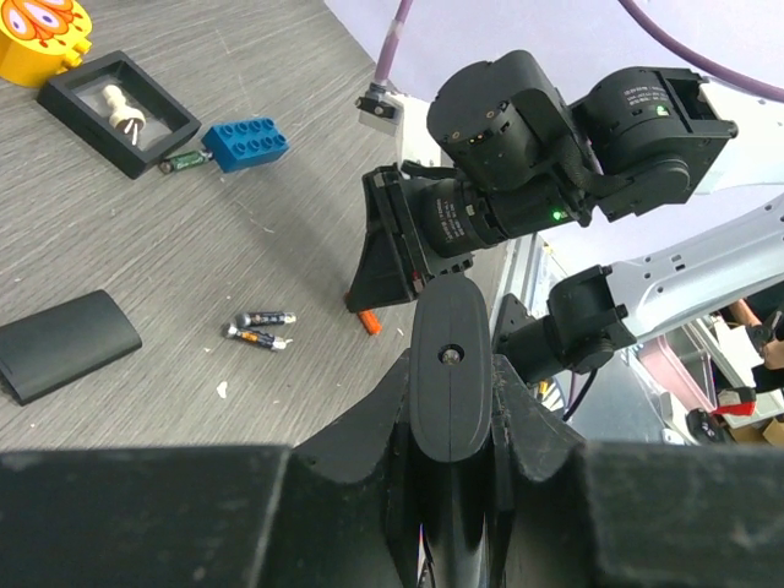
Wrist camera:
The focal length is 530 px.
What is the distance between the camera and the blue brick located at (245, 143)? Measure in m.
The blue brick located at (245, 143) appears at a camera distance of 0.418 meters.

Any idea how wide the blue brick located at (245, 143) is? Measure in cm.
The blue brick located at (245, 143) has a width of 3.7 centimeters.

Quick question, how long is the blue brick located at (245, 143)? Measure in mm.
The real-world length of the blue brick located at (245, 143) comes to approximately 62 millimeters.

